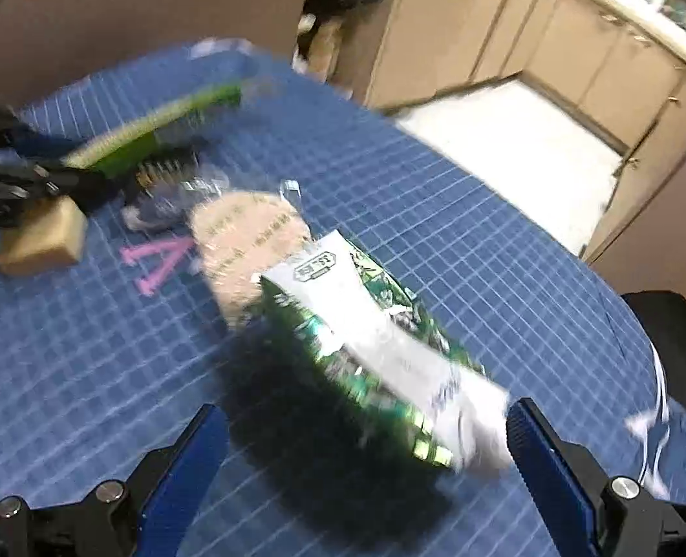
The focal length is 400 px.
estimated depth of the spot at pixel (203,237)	20 centimeters
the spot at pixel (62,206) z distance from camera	18 centimeters
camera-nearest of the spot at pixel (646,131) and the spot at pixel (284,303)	the spot at pixel (284,303)
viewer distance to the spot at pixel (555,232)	120 centimeters
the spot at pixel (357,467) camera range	17 centimeters
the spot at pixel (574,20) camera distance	158 centimeters
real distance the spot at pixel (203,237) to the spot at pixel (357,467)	14 centimeters
